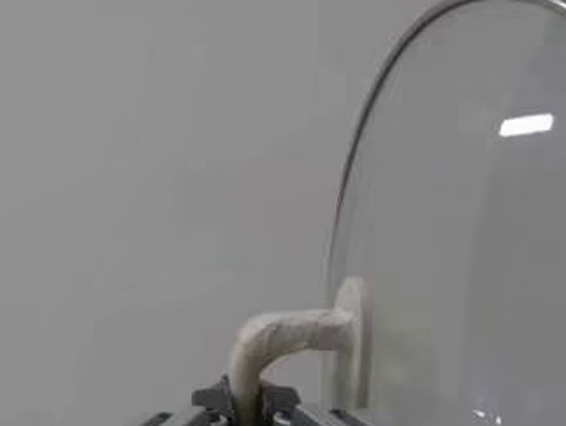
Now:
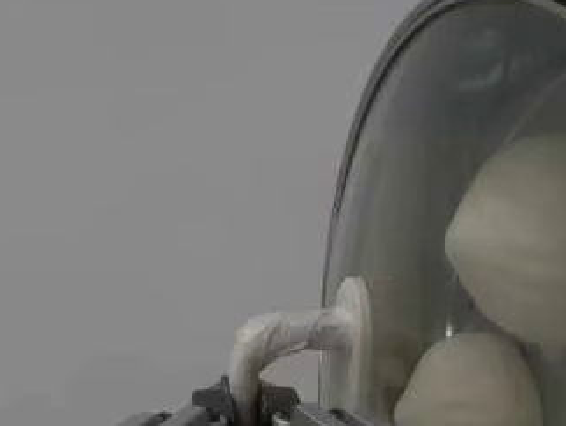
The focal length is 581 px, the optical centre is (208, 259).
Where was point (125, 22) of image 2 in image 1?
out of view
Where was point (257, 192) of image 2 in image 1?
out of view
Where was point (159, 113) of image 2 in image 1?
out of view
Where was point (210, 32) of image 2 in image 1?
out of view
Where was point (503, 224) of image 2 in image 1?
out of view
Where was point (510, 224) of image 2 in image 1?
out of view
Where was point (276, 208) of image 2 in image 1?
out of view
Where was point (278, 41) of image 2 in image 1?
out of view
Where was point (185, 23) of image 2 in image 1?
out of view
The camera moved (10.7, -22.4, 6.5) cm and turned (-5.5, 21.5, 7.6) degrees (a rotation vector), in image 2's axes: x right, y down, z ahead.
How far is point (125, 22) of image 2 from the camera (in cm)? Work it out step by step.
In image 1: out of view, so can't triangulate
Depth by eye: about 48.7 cm
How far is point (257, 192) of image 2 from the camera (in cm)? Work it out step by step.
In image 1: out of view, so can't triangulate
Depth by eye: about 50.1 cm
